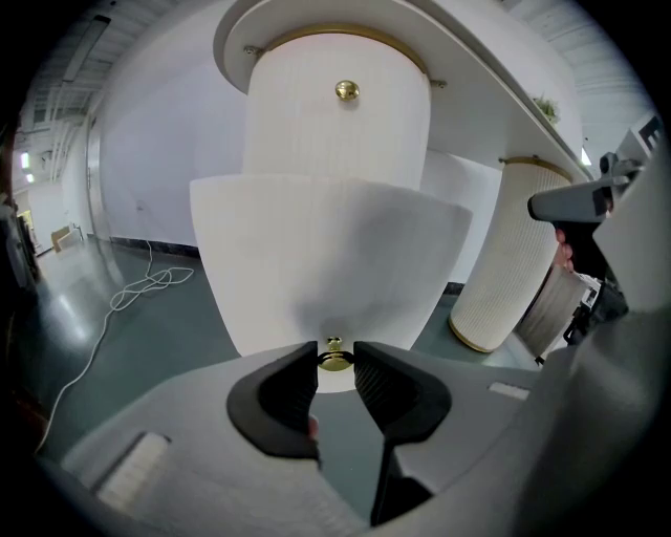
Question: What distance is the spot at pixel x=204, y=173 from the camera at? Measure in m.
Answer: 0.665 m

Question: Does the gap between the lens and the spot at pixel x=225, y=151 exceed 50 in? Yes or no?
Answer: no

